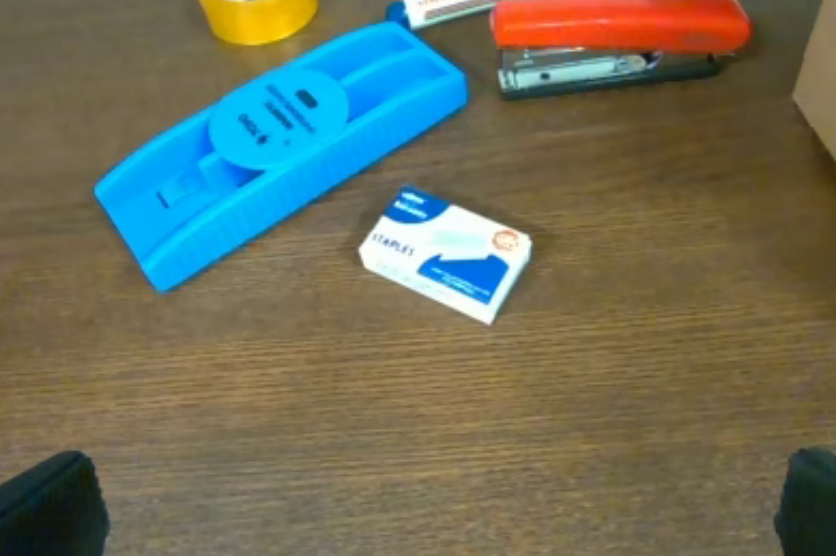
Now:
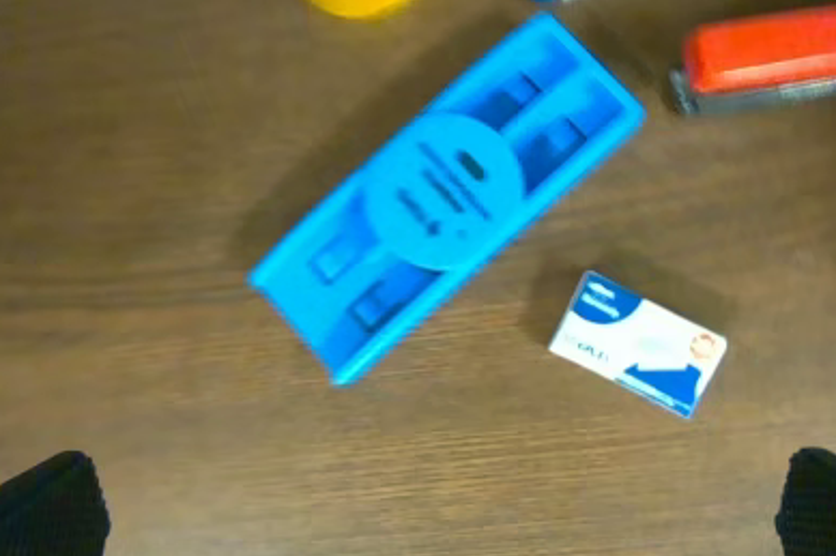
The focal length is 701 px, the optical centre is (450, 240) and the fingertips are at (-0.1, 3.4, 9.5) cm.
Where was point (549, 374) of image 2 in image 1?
[363, 292]
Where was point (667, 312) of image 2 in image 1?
[474, 215]
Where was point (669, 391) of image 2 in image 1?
[470, 280]
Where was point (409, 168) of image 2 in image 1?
[253, 101]
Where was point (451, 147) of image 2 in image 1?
[293, 87]
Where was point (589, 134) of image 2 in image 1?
[414, 85]
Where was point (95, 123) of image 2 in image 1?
[18, 109]
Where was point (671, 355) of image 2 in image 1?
[474, 247]
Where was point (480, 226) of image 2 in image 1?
[304, 137]
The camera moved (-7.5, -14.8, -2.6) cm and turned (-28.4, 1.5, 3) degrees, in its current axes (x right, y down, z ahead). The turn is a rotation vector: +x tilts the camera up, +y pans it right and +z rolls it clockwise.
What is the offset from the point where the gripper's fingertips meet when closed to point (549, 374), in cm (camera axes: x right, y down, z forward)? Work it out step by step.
Match in image 1: (363, 292)
Lens distortion: small
With the camera's turn undone = (363, 292) rotated by (28.4, -1.5, -3) degrees = (328, -69)
Parallax in y = -69 − 374 = -443 px
Pixels from centre = -69 − 240 = -309 px
Depth = (focal length × move down − pixels from centre × move ahead) ÷ parallax = (701 × (-14.8) − (-309) × (-2.6)) ÷ (-443) = (-10374.8 − 803.4) ÷ (-443) = -11178.2 ÷ (-443) = 25.2 cm
Right of the camera = (x − centre x) × depth ÷ focal length = (549 − 450) × 25.2 ÷ 701 = 3.6 cm
Down from the camera = (y − centre y) × depth ÷ focal length = (374 − 240) × 25.2 ÷ 701 = 4.8 cm
Offset = (right, down, depth) − fingertips = (3.6, 4.8, 25.2) − (-0.1, 3.4, 9.5) = (3.7, 1.4, 15.7) cm
If I closed now, would that point be between the fingertips? no
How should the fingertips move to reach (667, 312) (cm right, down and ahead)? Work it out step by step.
Match in image 1: (474, 215)
Lens distortion: small
With the camera's turn undone = (474, 215) rotated by (28.4, -1.5, -3) degrees = (446, -173)
Parallax in y = -173 − 312 = -485 px
Pixels from centre = -173 − 240 = -413 px
Depth = (focal length × move down − pixels from centre × move ahead) ÷ parallax = (701 × (-14.8) − (-413) × (-2.6)) ÷ (-485) = (-10374.8 − 1073.8) ÷ (-485) = -11448.6 ÷ (-485) = 23.6 cm
Right of the camera = (x − centre x) × depth ÷ focal length = (667 − 450) × 23.6 ÷ 701 = 7.3 cm
Down from the camera = (y − centre y) × depth ÷ focal length = (312 − 240) × 23.6 ÷ 701 = 2.4 cm
Offset = (right, down, depth) − fingertips = (7.3, 2.4, 23.6) − (-0.1, 3.4, 9.5) = (7.4, -1.0, 14.1) cm
If I closed now, would that point be between the fingertips? no
